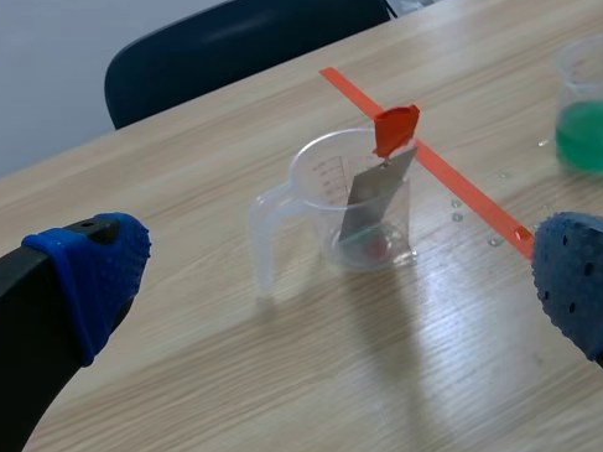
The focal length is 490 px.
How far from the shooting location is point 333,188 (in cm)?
41.5

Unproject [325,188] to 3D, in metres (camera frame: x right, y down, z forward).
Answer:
(0.020, -0.031, 0.409)

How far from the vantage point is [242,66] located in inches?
27.78

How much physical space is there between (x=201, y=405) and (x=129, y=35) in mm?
998

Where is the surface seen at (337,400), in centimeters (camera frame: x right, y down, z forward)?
(2.4, 11.5, 32.3)

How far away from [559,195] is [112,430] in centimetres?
39.2

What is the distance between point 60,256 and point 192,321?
0.32 metres

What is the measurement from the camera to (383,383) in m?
0.32

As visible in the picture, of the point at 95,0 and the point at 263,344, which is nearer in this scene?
the point at 263,344

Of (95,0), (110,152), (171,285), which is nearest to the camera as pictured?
(171,285)

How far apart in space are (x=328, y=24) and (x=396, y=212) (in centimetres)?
47.8

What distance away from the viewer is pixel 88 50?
979 millimetres

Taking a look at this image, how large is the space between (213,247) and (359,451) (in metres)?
0.23

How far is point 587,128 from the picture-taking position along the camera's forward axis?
39.4 centimetres

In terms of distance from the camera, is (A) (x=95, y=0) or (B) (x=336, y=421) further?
(A) (x=95, y=0)

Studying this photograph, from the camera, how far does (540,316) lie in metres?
0.33

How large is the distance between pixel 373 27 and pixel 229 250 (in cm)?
44.9

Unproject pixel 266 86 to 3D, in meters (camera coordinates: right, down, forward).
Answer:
(-0.047, -0.190, 0.655)

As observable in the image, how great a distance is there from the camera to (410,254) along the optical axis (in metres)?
0.40

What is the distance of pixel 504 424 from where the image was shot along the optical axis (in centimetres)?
28.9

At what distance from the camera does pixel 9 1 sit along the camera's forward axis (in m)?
0.81

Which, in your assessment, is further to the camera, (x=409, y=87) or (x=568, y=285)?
(x=409, y=87)

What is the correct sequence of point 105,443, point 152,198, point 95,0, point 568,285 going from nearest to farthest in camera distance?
1. point 568,285
2. point 105,443
3. point 152,198
4. point 95,0
